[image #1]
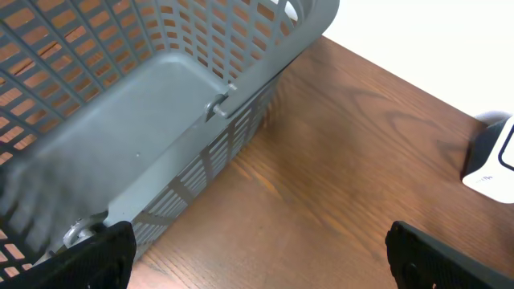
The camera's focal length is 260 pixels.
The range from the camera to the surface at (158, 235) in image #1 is 35.0 cm.
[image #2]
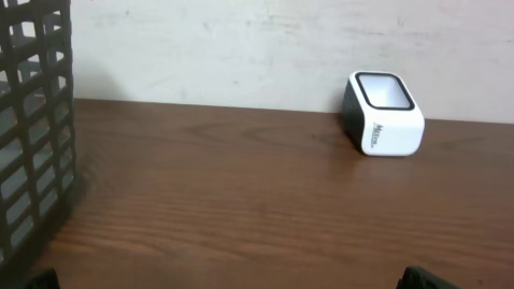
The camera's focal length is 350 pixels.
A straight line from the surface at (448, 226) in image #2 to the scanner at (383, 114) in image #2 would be 17.0 cm long.
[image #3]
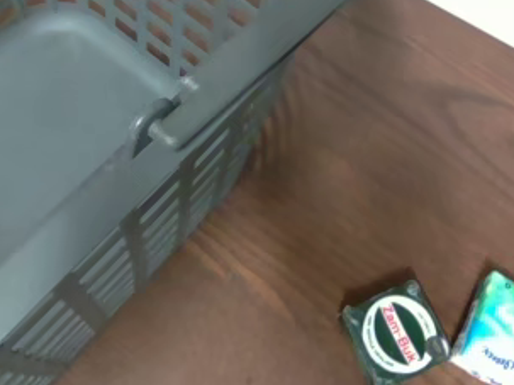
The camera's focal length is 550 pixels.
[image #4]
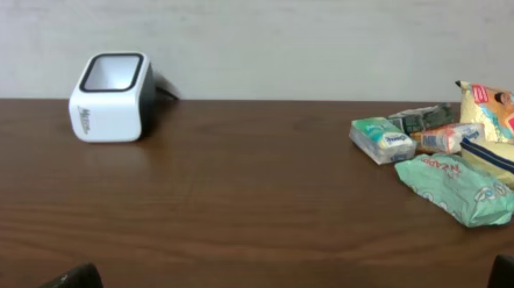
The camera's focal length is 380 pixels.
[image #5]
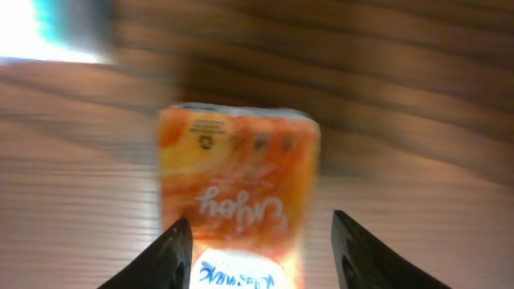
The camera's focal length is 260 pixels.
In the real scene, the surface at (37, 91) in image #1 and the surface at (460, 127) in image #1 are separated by 70.3 cm, point to point.
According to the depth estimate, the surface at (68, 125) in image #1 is 40.1 cm from the camera.
